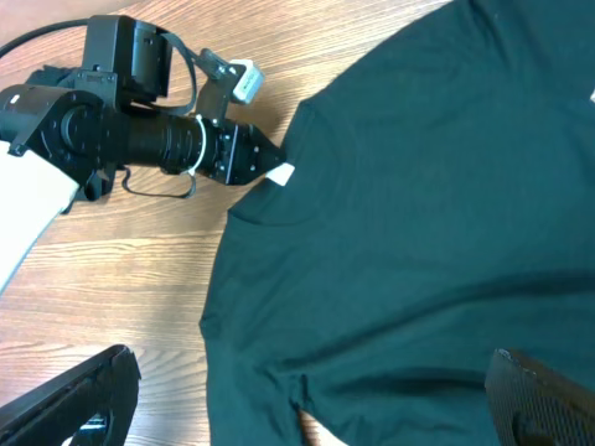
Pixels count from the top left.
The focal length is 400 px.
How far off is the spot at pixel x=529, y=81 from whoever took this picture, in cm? 40.3 cm
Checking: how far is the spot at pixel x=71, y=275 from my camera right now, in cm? 66.0 cm
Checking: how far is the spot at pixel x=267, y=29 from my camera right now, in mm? 543 mm
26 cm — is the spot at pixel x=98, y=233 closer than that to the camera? no
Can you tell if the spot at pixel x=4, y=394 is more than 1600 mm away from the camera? no
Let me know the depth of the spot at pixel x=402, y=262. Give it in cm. 44.6 cm
